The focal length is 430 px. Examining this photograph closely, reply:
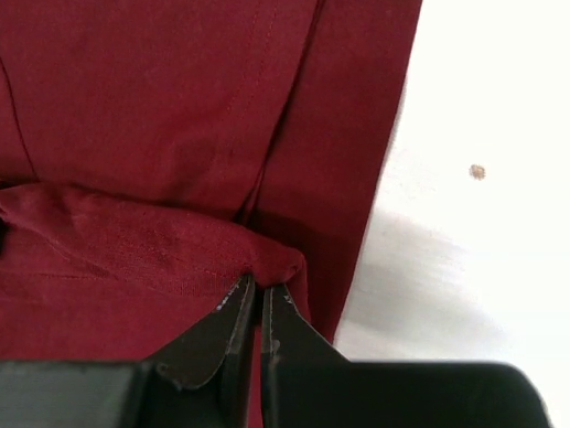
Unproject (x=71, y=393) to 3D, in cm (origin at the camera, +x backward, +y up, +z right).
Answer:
(-3.2, -1.4, -1.7)

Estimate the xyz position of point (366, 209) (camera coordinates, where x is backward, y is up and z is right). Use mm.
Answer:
(-183, 2, 34)

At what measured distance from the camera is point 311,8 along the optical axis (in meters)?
0.163

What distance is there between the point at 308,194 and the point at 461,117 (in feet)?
0.217

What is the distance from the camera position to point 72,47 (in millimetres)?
200

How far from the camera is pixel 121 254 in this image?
18.6 cm

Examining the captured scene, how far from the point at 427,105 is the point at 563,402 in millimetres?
142

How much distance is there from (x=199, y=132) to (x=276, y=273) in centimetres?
7.3

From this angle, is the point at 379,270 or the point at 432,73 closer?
the point at 432,73

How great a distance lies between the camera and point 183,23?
18.0cm

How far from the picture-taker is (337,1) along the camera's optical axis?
0.163 m

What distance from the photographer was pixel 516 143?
0.528 ft

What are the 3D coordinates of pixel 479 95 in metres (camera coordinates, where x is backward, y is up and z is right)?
(-0.160, 0.043, 0.071)

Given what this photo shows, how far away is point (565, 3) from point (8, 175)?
0.829ft

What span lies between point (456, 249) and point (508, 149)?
0.144 ft

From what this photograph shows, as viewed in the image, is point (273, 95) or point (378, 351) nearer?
point (273, 95)

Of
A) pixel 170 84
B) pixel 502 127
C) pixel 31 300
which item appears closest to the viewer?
pixel 502 127

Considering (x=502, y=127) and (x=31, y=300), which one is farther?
(x=31, y=300)

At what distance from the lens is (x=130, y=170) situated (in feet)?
0.657

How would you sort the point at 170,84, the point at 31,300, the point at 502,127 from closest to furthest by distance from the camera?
the point at 502,127 → the point at 170,84 → the point at 31,300

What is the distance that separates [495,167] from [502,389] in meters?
0.150

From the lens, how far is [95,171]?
20.7 cm

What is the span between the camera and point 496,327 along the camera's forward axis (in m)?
0.183
